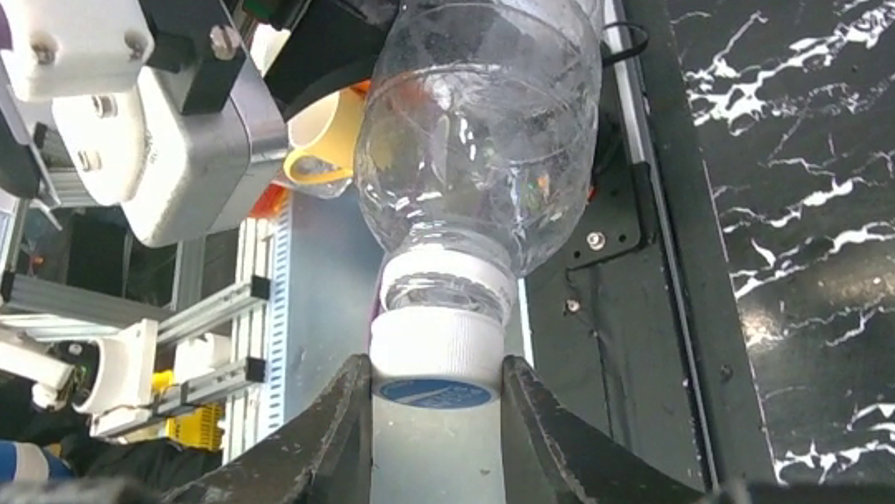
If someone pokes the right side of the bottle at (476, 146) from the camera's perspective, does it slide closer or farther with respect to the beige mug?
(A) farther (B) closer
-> (B) closer
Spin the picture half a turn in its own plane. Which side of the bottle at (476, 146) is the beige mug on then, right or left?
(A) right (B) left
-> (A) right
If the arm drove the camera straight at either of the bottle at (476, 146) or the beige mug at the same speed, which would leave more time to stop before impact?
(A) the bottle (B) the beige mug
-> (B) the beige mug
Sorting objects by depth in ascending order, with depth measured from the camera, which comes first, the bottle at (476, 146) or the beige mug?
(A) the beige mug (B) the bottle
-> (B) the bottle
